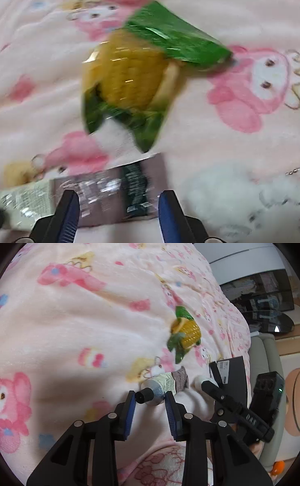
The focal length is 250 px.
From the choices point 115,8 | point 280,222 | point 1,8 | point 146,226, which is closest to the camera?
point 280,222

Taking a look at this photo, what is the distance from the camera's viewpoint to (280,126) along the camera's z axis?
0.146 metres

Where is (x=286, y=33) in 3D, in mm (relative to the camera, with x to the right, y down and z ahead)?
(108, -69, 168)

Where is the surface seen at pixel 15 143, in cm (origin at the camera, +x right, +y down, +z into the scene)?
(-11.9, 1.9, 20.3)

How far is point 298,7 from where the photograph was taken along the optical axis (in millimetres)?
170

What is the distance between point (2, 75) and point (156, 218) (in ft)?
0.710

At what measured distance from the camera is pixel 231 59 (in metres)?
0.175

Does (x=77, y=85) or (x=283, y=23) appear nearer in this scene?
(x=283, y=23)

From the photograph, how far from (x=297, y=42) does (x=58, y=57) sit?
0.207 m

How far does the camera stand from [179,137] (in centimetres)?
16.6

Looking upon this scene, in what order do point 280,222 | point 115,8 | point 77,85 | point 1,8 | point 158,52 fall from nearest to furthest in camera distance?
point 280,222, point 158,52, point 77,85, point 115,8, point 1,8

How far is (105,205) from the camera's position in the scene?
0.151 metres

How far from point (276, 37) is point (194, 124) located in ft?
0.314

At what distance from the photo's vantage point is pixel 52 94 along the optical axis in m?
0.211

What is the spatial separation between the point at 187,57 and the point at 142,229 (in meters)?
0.118

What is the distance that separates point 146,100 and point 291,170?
11.0 centimetres

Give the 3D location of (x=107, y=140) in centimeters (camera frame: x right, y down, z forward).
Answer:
(-3.1, 1.4, 18.2)

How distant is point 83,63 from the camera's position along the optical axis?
214 mm

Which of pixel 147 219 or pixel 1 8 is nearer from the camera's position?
pixel 147 219

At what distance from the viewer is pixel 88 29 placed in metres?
0.232

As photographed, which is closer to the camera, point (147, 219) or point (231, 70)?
point (147, 219)

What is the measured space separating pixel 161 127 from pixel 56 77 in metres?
0.111

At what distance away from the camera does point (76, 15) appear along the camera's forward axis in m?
0.246
